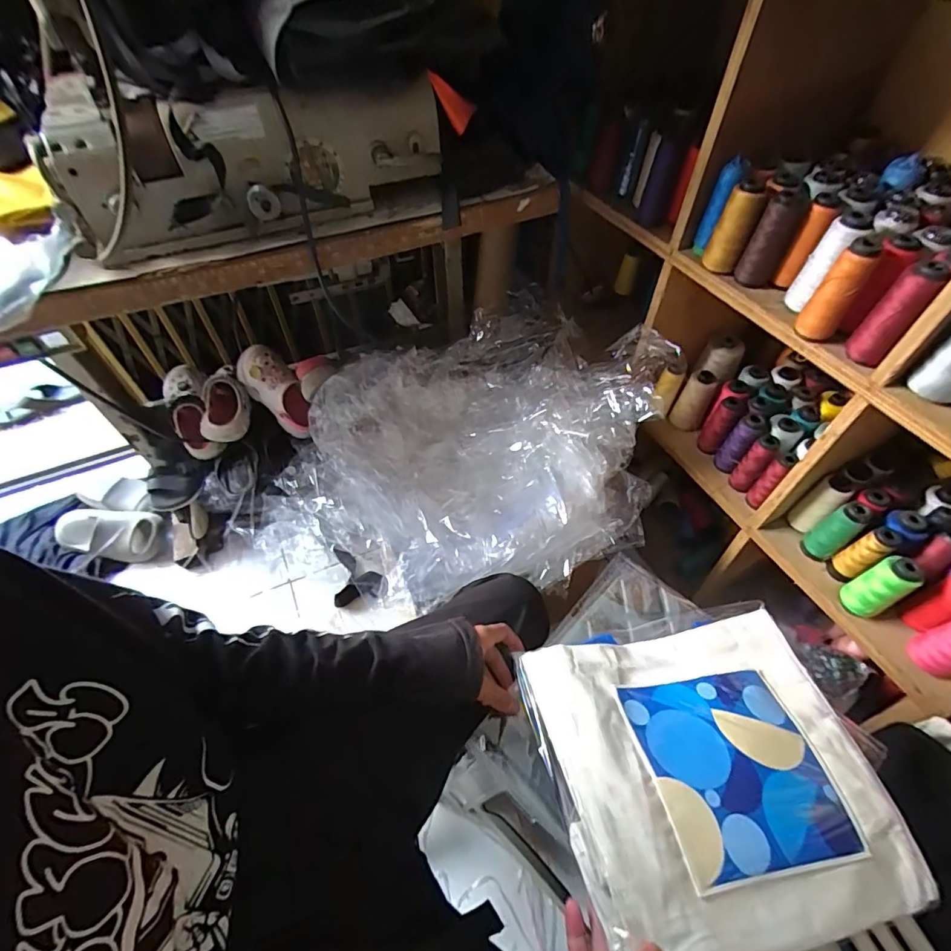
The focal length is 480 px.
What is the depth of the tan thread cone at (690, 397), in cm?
90.1
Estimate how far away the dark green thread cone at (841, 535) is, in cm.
72.1
